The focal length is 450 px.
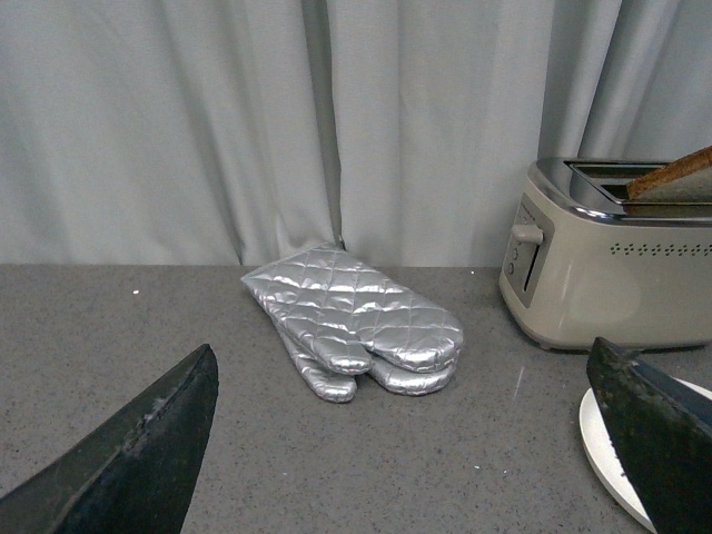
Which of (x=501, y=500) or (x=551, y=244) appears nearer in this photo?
(x=501, y=500)

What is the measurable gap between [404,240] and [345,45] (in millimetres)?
278

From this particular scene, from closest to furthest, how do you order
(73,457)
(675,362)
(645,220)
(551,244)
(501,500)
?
(73,457), (501,500), (645,220), (551,244), (675,362)

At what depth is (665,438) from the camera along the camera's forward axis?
75 mm

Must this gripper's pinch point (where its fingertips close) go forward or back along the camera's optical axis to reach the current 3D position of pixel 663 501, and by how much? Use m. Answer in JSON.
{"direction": "back", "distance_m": 0.026}

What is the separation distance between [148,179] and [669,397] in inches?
24.89

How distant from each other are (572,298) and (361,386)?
9.65 inches

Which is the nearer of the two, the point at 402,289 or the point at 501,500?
the point at 501,500

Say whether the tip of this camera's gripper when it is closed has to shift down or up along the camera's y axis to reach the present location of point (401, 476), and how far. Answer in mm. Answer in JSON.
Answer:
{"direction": "down", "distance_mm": 156}

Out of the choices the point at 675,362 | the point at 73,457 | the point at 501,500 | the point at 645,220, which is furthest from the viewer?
the point at 675,362

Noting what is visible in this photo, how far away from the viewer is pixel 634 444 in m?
0.082

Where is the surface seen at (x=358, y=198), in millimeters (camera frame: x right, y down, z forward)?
(4, -101, 598)

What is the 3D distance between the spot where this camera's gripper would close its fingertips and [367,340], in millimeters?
383

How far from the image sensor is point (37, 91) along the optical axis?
1.734ft

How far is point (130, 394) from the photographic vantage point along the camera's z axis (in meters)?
0.455

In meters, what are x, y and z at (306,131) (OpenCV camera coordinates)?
(-0.061, -0.176, 0.552)

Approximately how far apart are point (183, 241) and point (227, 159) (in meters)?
0.147

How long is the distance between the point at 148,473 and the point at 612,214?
451mm

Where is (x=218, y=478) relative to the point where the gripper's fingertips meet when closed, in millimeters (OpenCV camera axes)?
(-126, 155, 277)

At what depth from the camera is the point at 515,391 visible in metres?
0.472

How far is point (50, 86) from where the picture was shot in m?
0.525

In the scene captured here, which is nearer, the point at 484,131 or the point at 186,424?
the point at 186,424

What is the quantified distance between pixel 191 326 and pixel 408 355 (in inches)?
10.77

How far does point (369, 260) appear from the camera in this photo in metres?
0.666

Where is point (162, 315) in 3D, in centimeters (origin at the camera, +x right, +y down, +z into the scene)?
(-24.6, 5.3, 56.5)

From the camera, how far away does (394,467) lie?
392 mm

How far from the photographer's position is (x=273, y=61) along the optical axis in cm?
50.2
